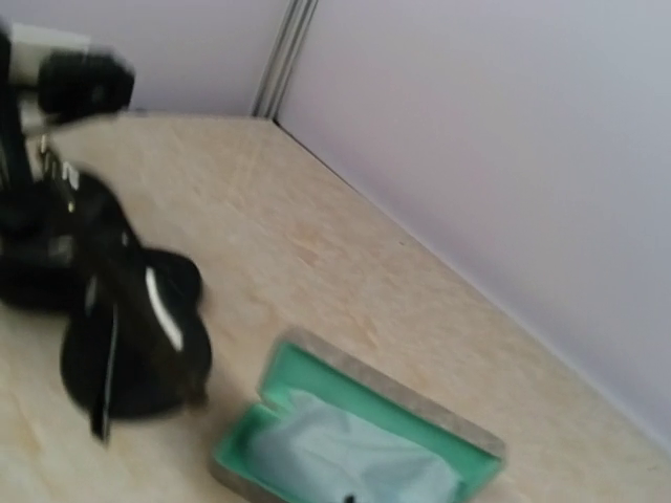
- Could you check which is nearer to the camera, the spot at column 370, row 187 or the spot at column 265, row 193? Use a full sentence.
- Looking at the spot at column 370, row 187 and the spot at column 265, row 193, what sits nearer the lens is the spot at column 265, row 193.
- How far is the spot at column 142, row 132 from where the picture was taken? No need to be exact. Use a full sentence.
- The spot at column 142, row 132 has a depth from the camera of 0.67 meters.
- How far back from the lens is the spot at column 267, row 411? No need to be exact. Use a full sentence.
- From the viewpoint of this photo, the spot at column 267, row 411 is 0.36 meters away.
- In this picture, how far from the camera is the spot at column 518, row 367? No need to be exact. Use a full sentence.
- The distance between the lens and the spot at column 518, row 367 is 0.54 meters.
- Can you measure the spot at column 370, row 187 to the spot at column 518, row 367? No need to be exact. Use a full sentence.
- A straight line from the spot at column 370, row 187 to the spot at column 518, row 367 would be 0.36 meters long.
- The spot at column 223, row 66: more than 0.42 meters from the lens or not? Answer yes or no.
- Yes
